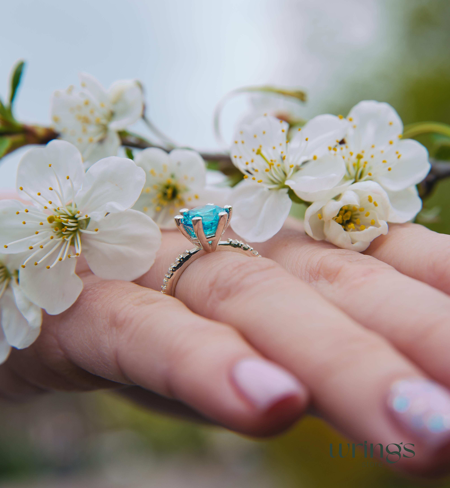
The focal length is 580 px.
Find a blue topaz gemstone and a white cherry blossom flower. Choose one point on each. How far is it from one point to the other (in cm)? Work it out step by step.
Blue topaz gemstone: pixel (206, 218), depth: about 8.9 cm
White cherry blossom flower: pixel (377, 159), depth: about 10.1 cm
Difference across the image: about 3.1 cm
Depth difference = 10.1 - 8.9 = 1.2 cm
Distance = sqrt(difference across the image^2 + depth difference^2) = sqrt(3.1^2 + 1.2^2) = 3.3 cm
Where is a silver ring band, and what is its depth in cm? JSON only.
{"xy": [199, 254], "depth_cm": 9.4}
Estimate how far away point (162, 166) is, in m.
0.11
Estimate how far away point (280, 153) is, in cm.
10.2
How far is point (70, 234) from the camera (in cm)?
9.5
